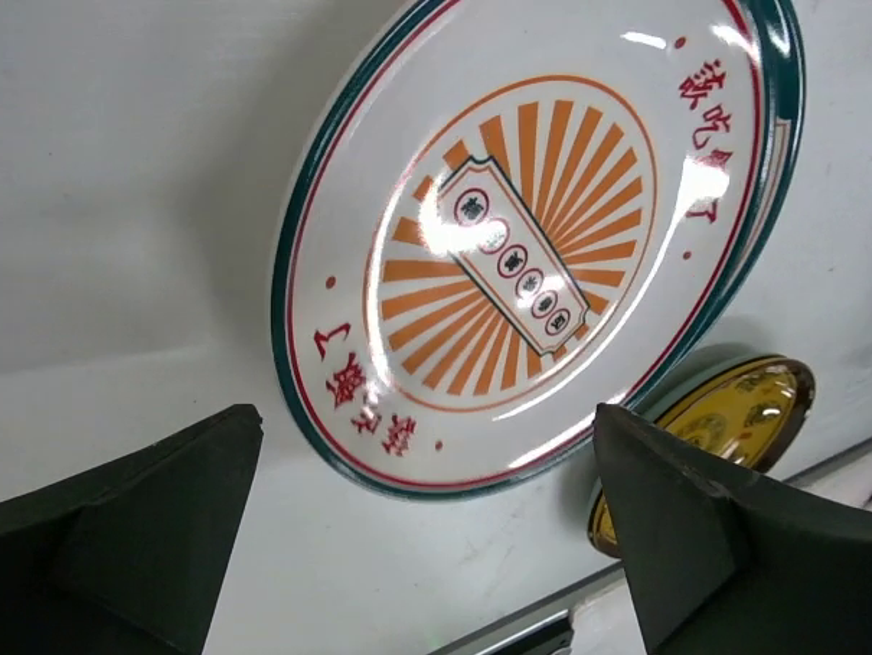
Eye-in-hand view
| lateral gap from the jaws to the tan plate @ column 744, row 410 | 17.0 cm right |
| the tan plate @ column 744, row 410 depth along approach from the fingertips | 8.8 cm |
